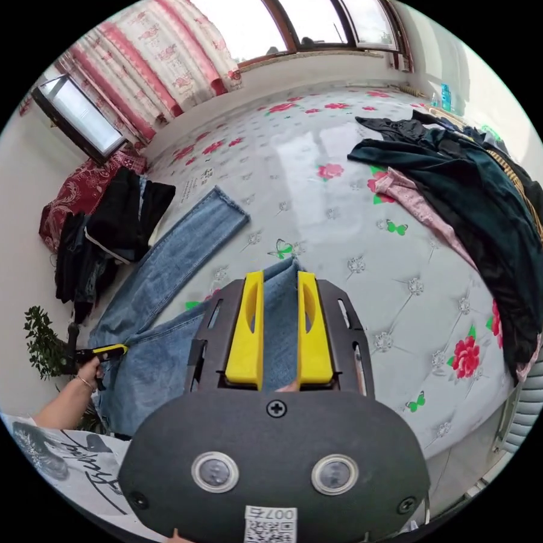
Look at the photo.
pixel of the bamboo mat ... not in this picture
estimated 3D distance, the flowered bed at (x=342, y=163) to pixel (x=316, y=259) ... 32.3 cm
pixel (x=409, y=345) distance from viewpoint ... 19.6 cm
